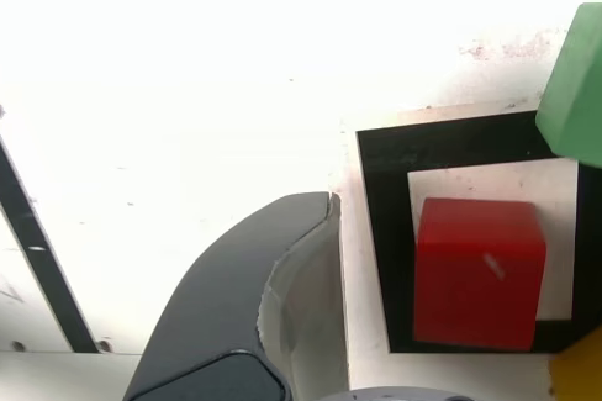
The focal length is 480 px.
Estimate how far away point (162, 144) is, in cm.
20.8
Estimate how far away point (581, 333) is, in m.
0.20
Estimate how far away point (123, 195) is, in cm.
22.4
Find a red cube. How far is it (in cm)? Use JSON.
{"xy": [481, 248], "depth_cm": 15.3}
